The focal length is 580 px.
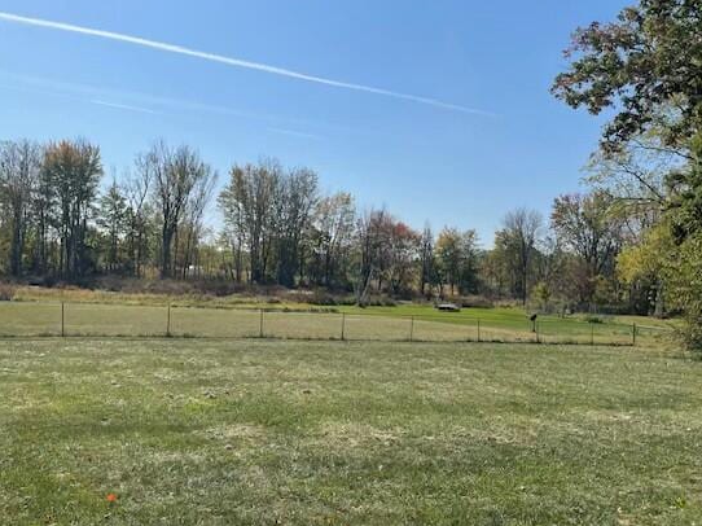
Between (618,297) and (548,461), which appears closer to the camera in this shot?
(548,461)

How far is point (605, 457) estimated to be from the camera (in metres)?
7.75

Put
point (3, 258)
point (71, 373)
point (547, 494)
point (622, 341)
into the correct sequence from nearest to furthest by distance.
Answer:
point (547, 494)
point (71, 373)
point (622, 341)
point (3, 258)

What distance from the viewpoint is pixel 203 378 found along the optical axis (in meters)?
12.8

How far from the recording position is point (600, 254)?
7648 cm

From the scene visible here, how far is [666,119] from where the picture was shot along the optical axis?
22.0 metres

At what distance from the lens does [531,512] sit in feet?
18.4

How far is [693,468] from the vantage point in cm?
745

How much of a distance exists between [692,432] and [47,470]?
30.9ft

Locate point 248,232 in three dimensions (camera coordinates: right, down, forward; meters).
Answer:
(-14.20, -4.19, 79.24)

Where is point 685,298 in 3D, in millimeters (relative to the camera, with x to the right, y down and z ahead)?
(12217, 1299, 21667)

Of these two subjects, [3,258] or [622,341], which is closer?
[622,341]

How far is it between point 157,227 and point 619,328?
56822 mm

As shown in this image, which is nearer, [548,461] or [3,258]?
[548,461]

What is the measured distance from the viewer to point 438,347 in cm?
2267

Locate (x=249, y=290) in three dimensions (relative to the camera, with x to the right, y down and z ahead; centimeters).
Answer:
(-1183, 323, 6687)

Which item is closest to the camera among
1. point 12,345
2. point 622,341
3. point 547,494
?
point 547,494

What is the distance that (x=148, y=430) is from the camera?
807 centimetres

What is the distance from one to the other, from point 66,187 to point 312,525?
7450 centimetres

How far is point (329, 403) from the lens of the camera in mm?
10635

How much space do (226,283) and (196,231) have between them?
36.2ft

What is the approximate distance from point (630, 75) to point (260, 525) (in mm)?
9314

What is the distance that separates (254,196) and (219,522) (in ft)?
247
